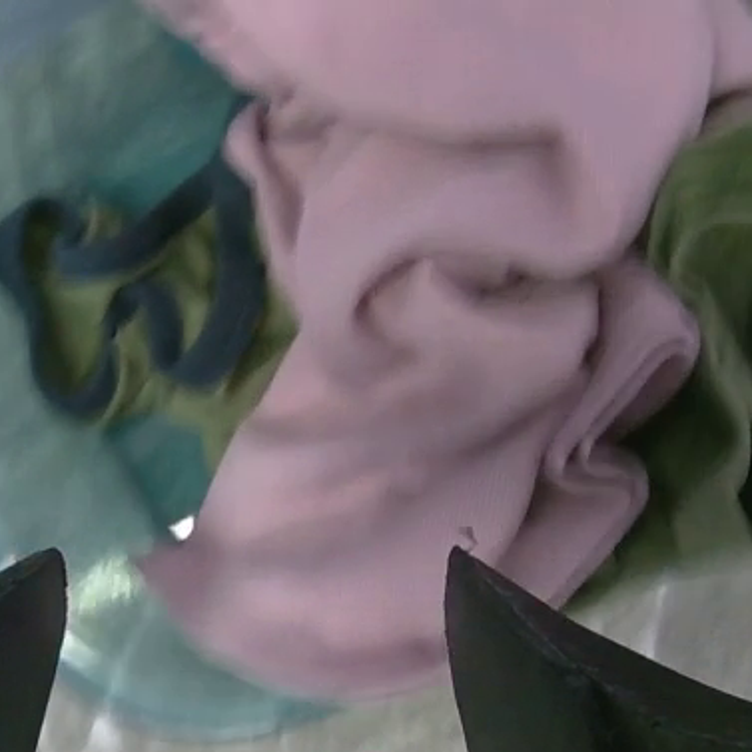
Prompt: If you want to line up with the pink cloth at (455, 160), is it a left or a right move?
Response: right

